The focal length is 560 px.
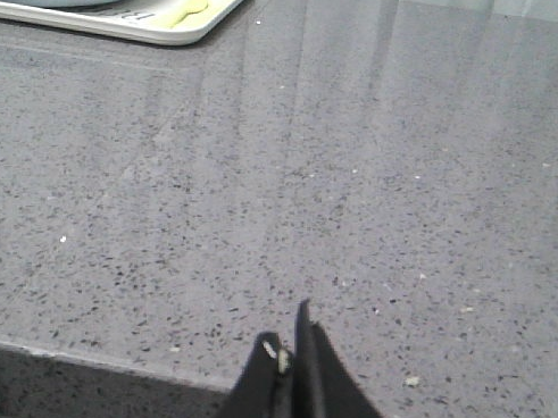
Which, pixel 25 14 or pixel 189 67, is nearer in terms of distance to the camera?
pixel 189 67

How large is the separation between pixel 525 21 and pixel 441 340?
584 millimetres

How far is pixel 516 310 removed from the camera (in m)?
0.221

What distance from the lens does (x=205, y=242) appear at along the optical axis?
23.8 centimetres

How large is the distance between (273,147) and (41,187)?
0.410ft

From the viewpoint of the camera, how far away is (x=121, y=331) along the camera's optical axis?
190 millimetres

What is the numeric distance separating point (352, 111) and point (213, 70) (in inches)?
4.36

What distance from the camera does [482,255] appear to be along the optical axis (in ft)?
0.821

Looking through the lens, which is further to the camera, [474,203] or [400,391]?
[474,203]

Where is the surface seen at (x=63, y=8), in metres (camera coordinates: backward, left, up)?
(-0.489, 0.185, 0.172)

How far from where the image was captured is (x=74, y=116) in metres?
0.326

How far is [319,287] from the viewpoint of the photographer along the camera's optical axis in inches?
8.65

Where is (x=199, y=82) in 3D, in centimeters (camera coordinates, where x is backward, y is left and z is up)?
(-39.1, 5.5, 8.8)

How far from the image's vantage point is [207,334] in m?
0.193

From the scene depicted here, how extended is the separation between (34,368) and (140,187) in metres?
0.108

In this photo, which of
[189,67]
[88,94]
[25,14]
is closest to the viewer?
[88,94]

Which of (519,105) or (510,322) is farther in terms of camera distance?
(519,105)

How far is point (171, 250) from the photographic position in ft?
0.757

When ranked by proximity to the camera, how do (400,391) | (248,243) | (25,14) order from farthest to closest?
(25,14)
(248,243)
(400,391)

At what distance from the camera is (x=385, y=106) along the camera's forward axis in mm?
392

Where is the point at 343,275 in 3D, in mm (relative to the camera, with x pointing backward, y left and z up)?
(-228, -27, -27)

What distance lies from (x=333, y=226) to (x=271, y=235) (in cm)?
3.1

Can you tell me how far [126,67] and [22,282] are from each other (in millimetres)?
231
